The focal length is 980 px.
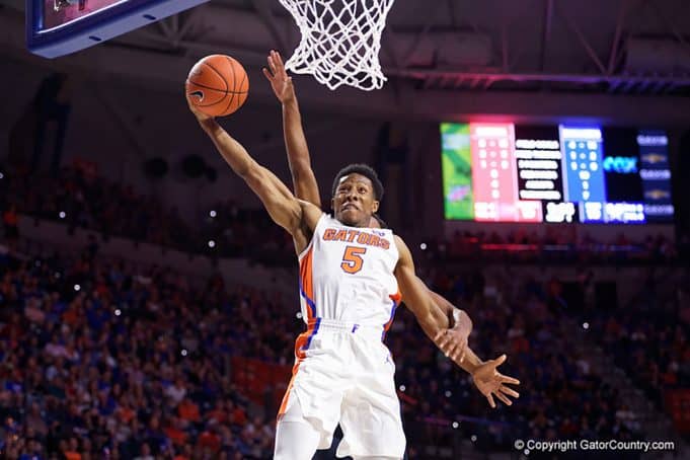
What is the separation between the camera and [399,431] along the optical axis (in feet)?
14.2

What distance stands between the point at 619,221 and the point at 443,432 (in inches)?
332

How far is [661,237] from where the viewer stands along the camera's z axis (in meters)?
19.4

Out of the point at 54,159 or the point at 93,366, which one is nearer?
the point at 93,366

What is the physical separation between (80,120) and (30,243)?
4368 mm

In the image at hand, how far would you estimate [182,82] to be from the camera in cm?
1758

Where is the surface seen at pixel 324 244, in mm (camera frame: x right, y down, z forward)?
(-94, 68, 4508)

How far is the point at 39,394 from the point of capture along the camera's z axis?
10727 millimetres

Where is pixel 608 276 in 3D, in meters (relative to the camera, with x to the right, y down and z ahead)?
(5.37, 0.94, 19.89)

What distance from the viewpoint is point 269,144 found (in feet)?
67.6

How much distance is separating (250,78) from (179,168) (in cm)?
354

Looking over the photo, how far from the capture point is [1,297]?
12359 mm

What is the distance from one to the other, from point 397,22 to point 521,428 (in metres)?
8.06

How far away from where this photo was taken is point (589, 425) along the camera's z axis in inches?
544

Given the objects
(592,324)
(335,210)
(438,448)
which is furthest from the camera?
(592,324)

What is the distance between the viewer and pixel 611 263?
19516 millimetres

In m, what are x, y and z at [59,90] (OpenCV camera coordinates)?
(-5.23, -2.55, 17.88)

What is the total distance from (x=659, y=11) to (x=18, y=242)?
1132 cm

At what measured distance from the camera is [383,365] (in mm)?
4367

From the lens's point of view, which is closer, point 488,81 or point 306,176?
point 306,176

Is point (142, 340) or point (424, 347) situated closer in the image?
point (142, 340)

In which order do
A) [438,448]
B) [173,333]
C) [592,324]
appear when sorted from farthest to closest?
[592,324] → [173,333] → [438,448]

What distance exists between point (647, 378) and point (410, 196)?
6798 mm
